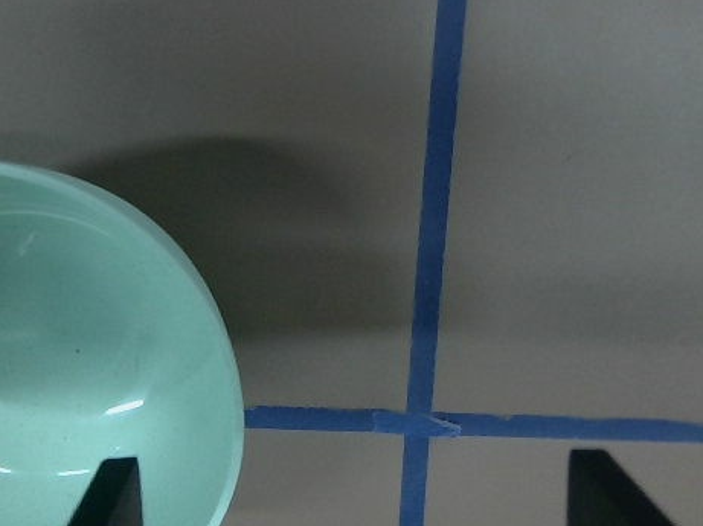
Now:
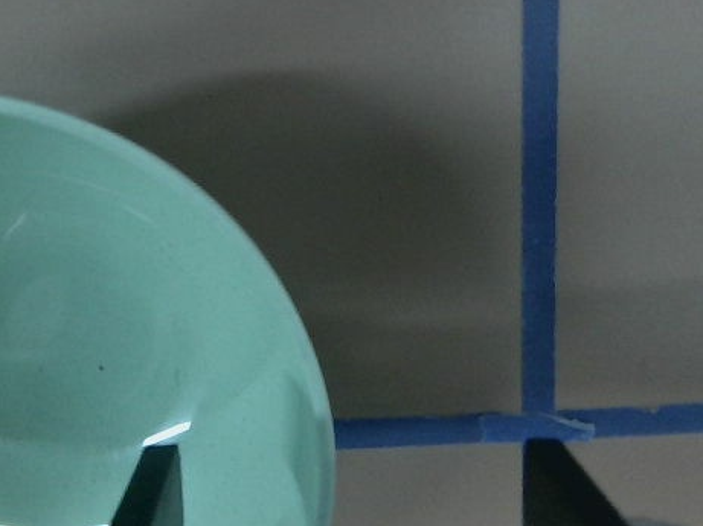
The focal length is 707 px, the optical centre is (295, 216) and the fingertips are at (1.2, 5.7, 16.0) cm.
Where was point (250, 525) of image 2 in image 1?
[182, 480]
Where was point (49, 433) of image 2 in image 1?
[32, 399]
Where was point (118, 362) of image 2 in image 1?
[91, 347]
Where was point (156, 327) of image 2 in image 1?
[123, 324]
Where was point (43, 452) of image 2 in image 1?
[26, 413]
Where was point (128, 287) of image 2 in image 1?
[106, 291]
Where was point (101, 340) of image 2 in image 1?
[79, 331]
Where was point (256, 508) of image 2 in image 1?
[187, 467]
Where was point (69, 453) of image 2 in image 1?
[47, 415]
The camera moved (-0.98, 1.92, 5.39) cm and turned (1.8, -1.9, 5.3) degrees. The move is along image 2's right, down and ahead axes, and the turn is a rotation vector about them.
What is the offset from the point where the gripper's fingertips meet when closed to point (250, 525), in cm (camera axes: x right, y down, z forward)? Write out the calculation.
In image 1: (182, 480)
Lens distortion: small
Without the rotation = (182, 480) rotated by (-1.8, 1.9, -5.3) degrees = (231, 513)
Shift in x = 231 − 250 = -19 px
Pixels from centre = 231 − 295 = -64 px
Depth = (focal length × move right − pixels from centre × move ahead) / shift = (707 × (-0.98) − (-64) × 5.39) / (-19) = (-692.86 − (-344.96)) / (-19) = -347.9 / (-19) = 18.3 cm
Right of the camera = (x − centre x) × depth / focal length = (250 − 295) × 18.3 / 707 = -1.2 cm
Down from the camera = (y − centre y) × depth / focal length = (525 − 216) × 18.3 / 707 = 8.0 cm
Offset = (right, down, depth) − fingertips = (-1.2, 8.0, 18.3) − (1.2, 5.7, 16.0) = (-2.4, 2.3, 2.3) cm
Is that point where the fingertips would close? no
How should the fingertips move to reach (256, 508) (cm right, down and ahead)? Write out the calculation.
In image 1: (187, 467)
Lens distortion: small
Without the rotation = (187, 467) rotated by (-1.8, 1.9, -5.3) degrees = (235, 499)
Shift in x = 235 − 256 = -21 px
Pixels from centre = 235 − 295 = -60 px
Depth = (focal length × move right − pixels from centre × move ahead) / shift = (707 × (-0.98) − (-60) × 5.39) / (-21) = (-692.86 − (-323.4)) / (-21) = -369.46 / (-21) = 17.6 cm
Right of the camera = (x − centre x) × depth / focal length = (256 − 295) × 17.6 / 707 = -1.0 cm
Down from the camera = (y − centre y) × depth / focal length = (508 − 216) × 17.6 / 707 = 7.3 cm
Offset = (right, down, depth) − fingertips = (-1.0, 7.3, 17.6) − (1.2, 5.7, 16.0) = (-2.2, 1.6, 1.6) cm
Is that point where the fingertips would close? maybe
